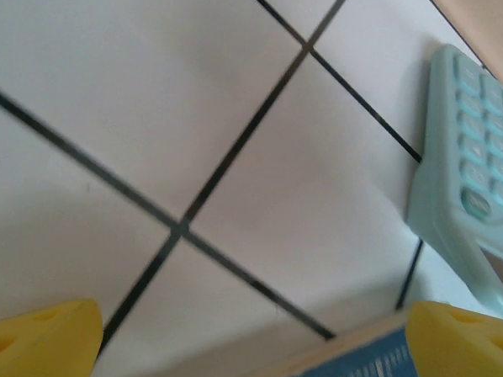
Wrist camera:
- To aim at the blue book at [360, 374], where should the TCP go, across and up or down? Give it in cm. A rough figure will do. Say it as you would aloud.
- Four centimetres right; four centimetres down
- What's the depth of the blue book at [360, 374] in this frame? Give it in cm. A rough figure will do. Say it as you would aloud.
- Twelve centimetres
